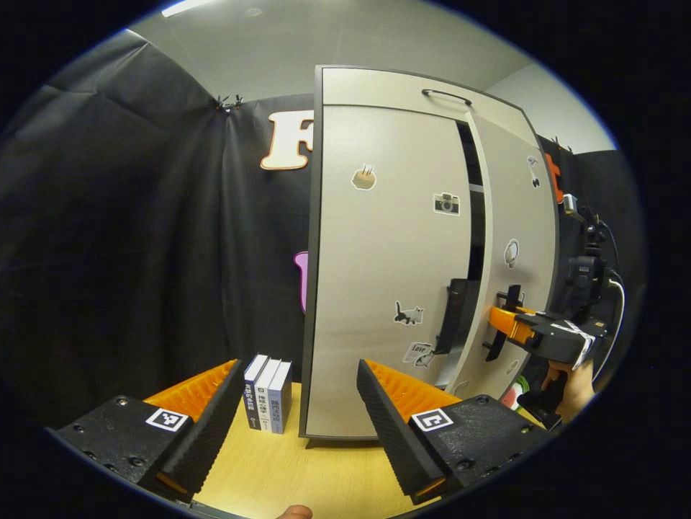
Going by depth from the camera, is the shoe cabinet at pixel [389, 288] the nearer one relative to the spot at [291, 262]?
yes

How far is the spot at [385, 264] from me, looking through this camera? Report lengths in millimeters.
about 348mm

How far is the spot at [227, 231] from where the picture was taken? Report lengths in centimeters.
about 77.1cm

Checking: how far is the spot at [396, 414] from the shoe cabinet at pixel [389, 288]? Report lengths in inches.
about 11.0in

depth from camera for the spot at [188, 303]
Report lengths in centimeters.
about 57.8cm

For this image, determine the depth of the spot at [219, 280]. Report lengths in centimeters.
about 77.0cm

